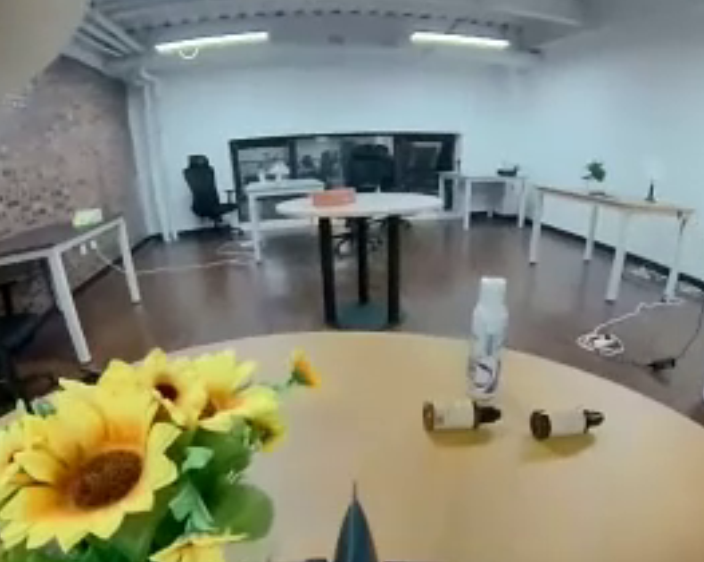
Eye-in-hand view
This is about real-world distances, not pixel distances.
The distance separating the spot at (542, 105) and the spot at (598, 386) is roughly six hundred centimetres.
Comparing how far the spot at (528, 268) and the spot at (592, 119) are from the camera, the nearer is the spot at (528, 268).
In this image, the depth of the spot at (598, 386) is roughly forty-six centimetres.
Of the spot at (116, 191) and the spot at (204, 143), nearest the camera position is the spot at (116, 191).
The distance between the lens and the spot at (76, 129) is three hundred seventy-two centimetres.
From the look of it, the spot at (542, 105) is five hundred thirty-two centimetres from the camera.
